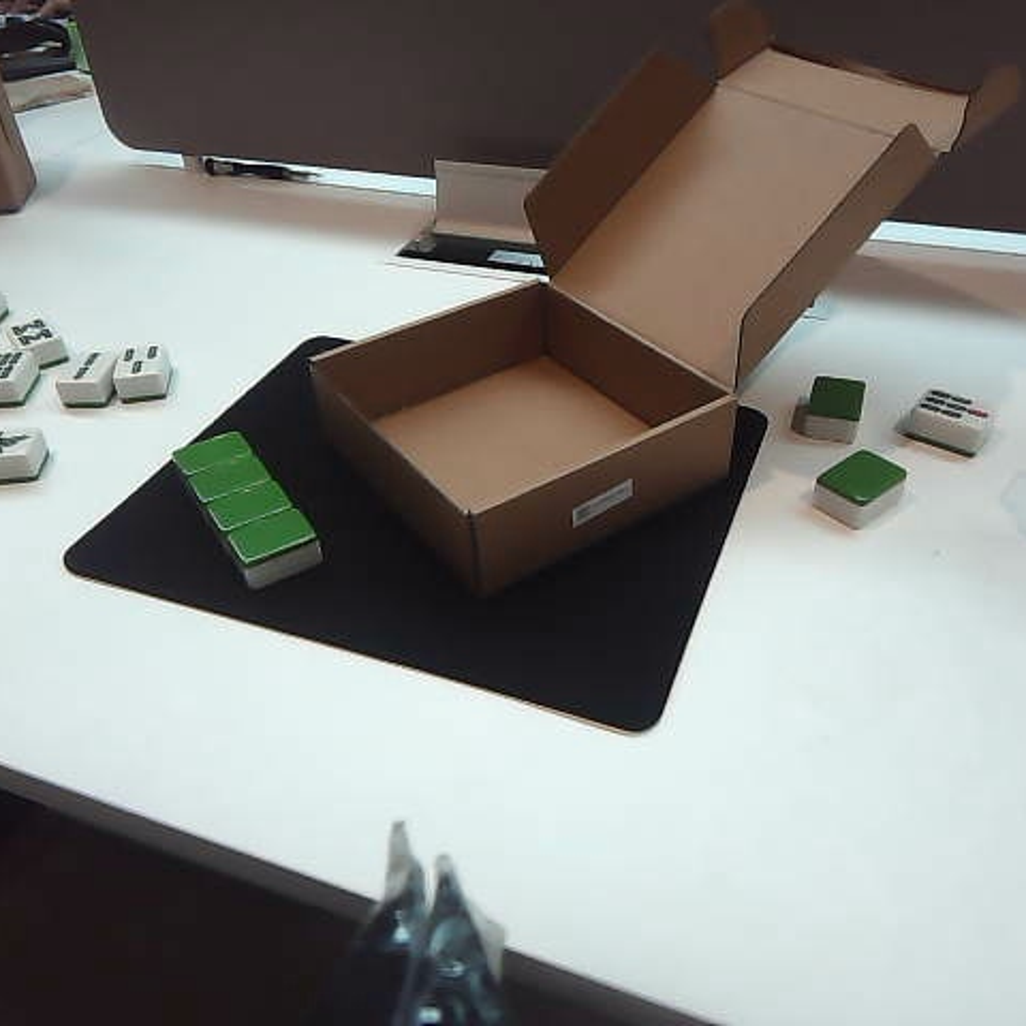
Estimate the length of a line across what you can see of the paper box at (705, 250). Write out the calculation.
Actual size: about 41.9 cm
Edge pixels: (405, 518), (898, 79)
Size in the image = sqrt((898 - 405)^2 + (518 - 79)^2) = 660 px
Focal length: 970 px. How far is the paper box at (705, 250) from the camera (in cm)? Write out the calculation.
Distance = focal length * actual size / size in the image = 970 * 41.9 / 660 = 61.6 cm
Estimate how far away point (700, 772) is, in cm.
43.8
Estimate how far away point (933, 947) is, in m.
0.372
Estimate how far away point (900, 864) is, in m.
0.399
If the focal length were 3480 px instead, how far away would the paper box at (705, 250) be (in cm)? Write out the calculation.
Distance = focal length * actual size / size in the image = 3480 * 41.9 / 660 = 220.9 cm
